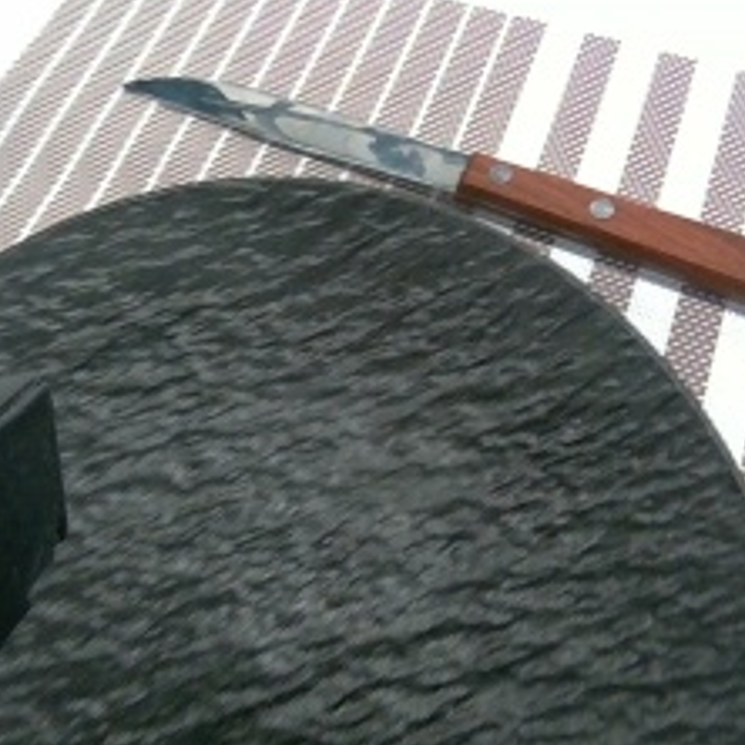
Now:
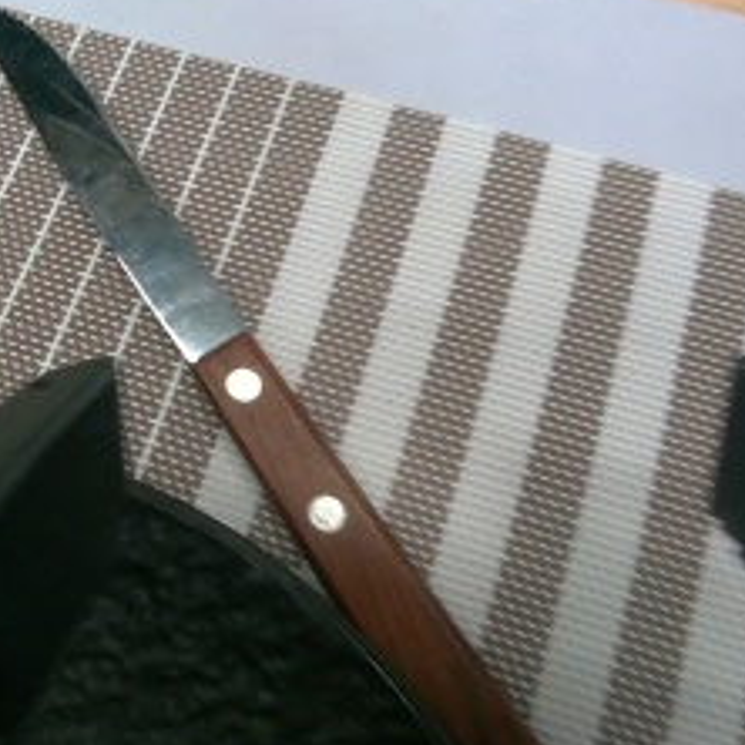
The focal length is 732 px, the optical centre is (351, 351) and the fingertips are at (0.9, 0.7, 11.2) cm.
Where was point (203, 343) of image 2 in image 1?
[457, 167]
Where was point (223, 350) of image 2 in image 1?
[474, 165]
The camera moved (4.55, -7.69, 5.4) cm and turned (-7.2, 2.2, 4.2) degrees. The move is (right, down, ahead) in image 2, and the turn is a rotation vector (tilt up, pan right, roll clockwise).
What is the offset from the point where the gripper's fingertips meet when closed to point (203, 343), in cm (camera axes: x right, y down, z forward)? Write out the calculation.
In image 1: (457, 167)
Lens distortion: small
With the camera's turn undone = (457, 167) rotated by (7.2, -2.2, -4.2) degrees = (415, 60)
Disparity in y = 60 − 343 = -283 px
Pixels from centre = 60 − 351 = -291 px
Depth = (focal length × move down − pixels from centre × move ahead) ÷ disparity = (732 × (-7.69) − (-291) × 5.4) ÷ (-283) = (-5629.08 − (-1571.4)) ÷ (-283) = -4057.68 ÷ (-283) = 14.3 cm
Right of the camera = (x − centre x) × depth ÷ focal length = (203 − 351) × 14.3 ÷ 732 = -2.9 cm
Down from the camera = (y − centre y) × depth ÷ focal length = (343 − 351) × 14.3 ÷ 732 = -0.2 cm
From the fingertips = (right, down, depth) − fingertips = (-2.9, -0.2, 14.3) − (0.9, 0.7, 11.2) = (-3.8, -0.9, 3.1) cm
Is that point where the fingertips would close? no
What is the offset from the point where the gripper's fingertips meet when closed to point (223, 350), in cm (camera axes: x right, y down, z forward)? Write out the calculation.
In image 1: (474, 165)
Lens distortion: small
With the camera's turn undone = (474, 165) rotated by (7.2, -2.2, -4.2) degrees = (432, 57)
Disparity in y = 57 − 350 = -293 px
Pixels from centre = 57 − 351 = -294 px
Depth = (focal length × move down − pixels from centre × move ahead) ÷ disparity = (732 × (-7.69) − (-294) × 5.4) ÷ (-293) = (-5629.08 − (-1587.6)) ÷ (-293) = -4041.48 ÷ (-293) = 13.8 cm
Right of the camera = (x − centre x) × depth ÷ focal length = (223 − 351) × 13.8 ÷ 732 = -2.4 cm
Down from the camera = (y − centre y) × depth ÷ focal length = (350 − 351) × 13.8 ÷ 732 = 0.0 cm
From the fingertips = (right, down, depth) − fingertips = (-2.4, 0.0, 13.8) − (0.9, 0.7, 11.2) = (-3.3, -0.7, 2.6) cm
Is that point where the fingertips would close? no
